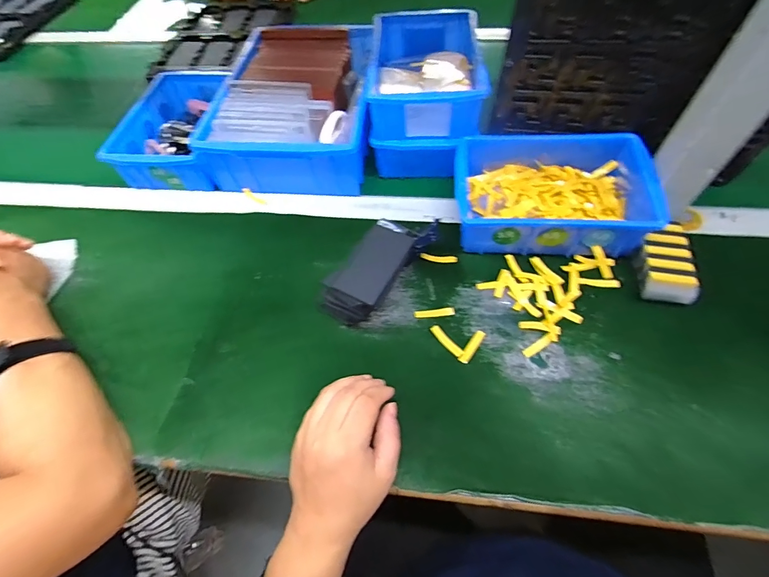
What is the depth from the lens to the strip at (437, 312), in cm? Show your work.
Opposite edges: (414, 316), (455, 311)
Real size across the view ≈ 4.3 cm
Size in the image = √((455 − 414)² + (316 − 311)²) = 41 px
Focal length ≈ 380 px
Depth = focal length × real size ÷ size in the image = 380 × 4.3 ÷ 41 = 39.9 cm
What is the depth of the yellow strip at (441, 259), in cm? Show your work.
Opposite edges: (419, 257), (458, 260)
Real size across the view ≈ 4.4 cm
Size in the image = √((458 − 419)² + (260 − 257)²) = 39 px
Depth = focal length × real size ÷ size in the image = 380 × 4.4 ÷ 39 = 42.9 cm
